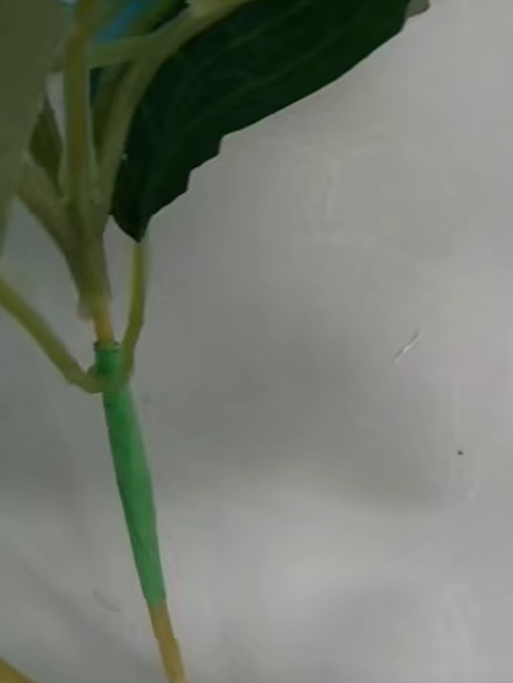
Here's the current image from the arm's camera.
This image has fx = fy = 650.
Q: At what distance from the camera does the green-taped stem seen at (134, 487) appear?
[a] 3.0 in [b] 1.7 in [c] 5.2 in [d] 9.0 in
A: [c]
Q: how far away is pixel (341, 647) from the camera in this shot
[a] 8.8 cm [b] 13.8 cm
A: [b]
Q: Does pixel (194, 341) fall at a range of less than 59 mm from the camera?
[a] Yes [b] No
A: [b]
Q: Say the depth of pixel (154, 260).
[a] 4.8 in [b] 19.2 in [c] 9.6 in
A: [a]
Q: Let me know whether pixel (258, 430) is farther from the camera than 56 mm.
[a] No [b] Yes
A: [b]
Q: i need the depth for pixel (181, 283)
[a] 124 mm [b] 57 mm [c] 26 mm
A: [a]
